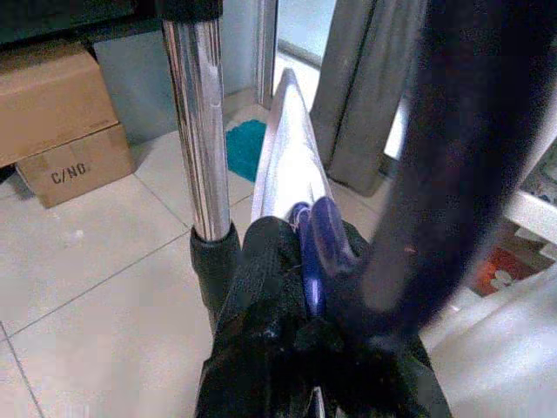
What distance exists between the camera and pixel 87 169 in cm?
117.9

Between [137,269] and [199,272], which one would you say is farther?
[137,269]

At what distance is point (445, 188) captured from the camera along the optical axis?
61 mm

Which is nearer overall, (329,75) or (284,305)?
(284,305)

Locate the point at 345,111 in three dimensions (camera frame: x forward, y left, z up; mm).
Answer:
(1094, -204, 285)

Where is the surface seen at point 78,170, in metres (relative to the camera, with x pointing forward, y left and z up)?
(1.163, 0.660, 0.109)

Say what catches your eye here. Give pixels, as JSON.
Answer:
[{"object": "purple hanger", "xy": [315, 252]}]

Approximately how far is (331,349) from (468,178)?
1.51 inches

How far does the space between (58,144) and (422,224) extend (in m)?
1.240

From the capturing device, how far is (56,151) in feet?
3.537

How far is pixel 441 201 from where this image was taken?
0.201 ft

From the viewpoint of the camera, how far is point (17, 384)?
0.817 metres

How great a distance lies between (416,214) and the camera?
62mm

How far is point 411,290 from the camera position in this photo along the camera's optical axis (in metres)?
0.064

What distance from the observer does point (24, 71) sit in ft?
3.166

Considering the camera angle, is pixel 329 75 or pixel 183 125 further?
pixel 329 75
